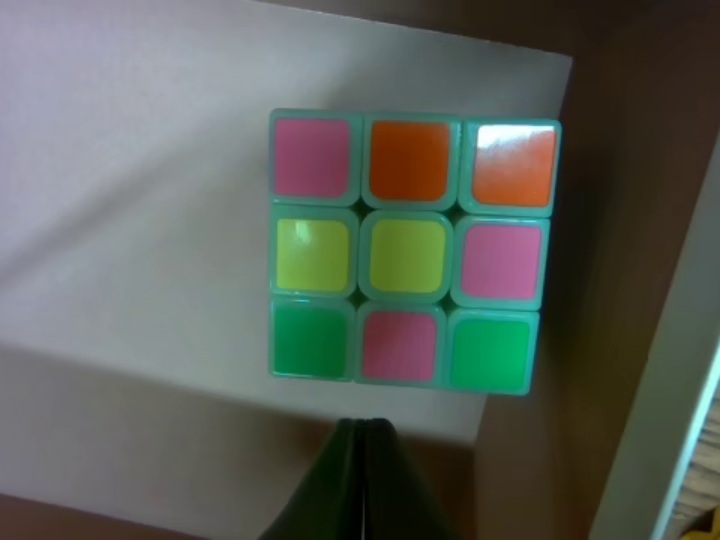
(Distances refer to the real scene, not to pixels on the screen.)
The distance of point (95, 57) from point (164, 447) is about 13 cm.
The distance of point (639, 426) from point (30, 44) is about 19 cm.
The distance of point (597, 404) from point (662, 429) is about 2 cm.
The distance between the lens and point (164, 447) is 17 cm.
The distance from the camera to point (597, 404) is 9 cm.
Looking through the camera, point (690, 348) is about 7 cm away.
